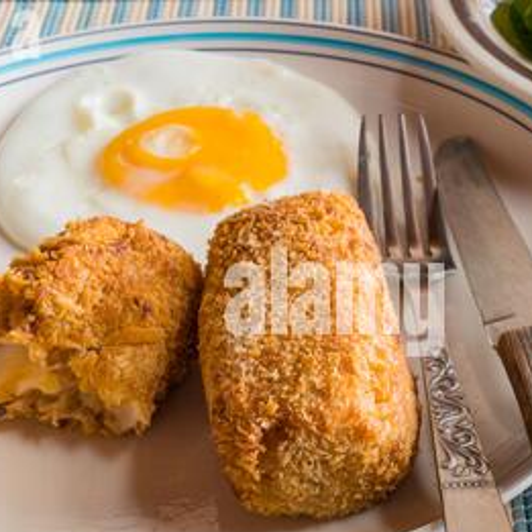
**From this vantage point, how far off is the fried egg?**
51.6 centimeters

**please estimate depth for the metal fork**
42.1 centimeters

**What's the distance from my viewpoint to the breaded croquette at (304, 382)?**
39.2 centimeters

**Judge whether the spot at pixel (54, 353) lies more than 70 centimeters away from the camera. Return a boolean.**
False

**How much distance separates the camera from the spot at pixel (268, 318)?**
40.8 centimeters

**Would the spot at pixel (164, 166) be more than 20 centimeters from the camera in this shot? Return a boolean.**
True

